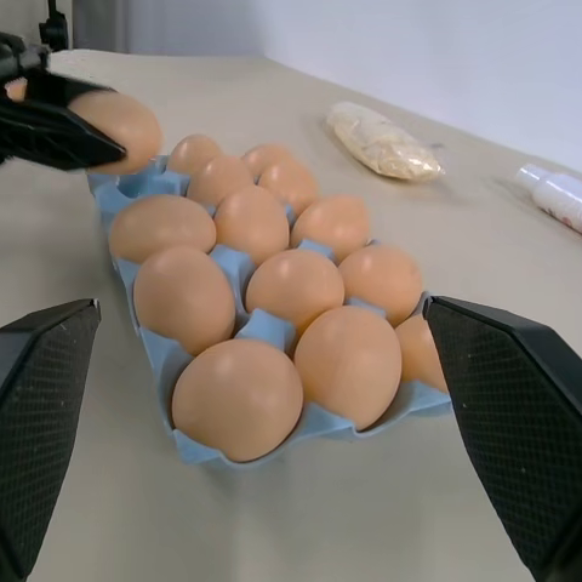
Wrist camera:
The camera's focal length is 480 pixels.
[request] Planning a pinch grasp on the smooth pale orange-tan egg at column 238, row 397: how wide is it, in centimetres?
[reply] 4.0 cm
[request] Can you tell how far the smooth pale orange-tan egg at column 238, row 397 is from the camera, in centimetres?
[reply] 15.5 cm
